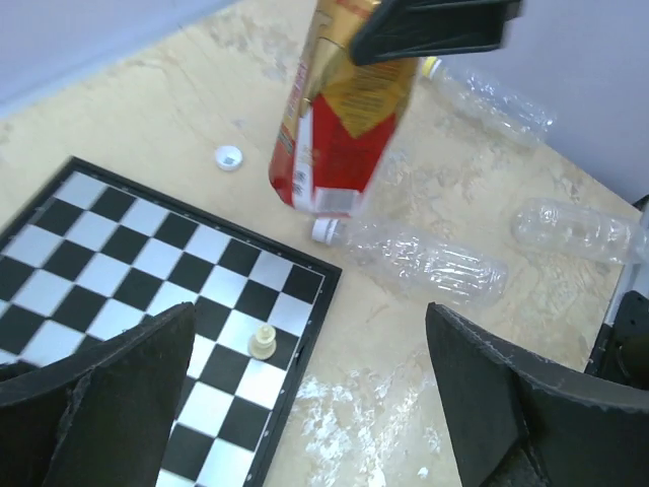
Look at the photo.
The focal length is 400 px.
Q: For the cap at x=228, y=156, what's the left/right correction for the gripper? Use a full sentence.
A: Centering the tool tip on the cap at x=228, y=156 calls for a sideways translation of 11.5 cm left.
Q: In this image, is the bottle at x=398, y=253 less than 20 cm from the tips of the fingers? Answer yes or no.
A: no
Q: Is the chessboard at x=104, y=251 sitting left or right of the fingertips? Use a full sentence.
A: To reach the chessboard, the hand has to go left.
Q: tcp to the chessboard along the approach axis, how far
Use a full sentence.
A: Measured along the approach axis, the fingertips are short of the chessboard by 17.2 cm.
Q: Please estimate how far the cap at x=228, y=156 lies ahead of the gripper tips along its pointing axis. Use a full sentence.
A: To be level with the cap at x=228, y=156, the gripper must still advance 32.6 cm.
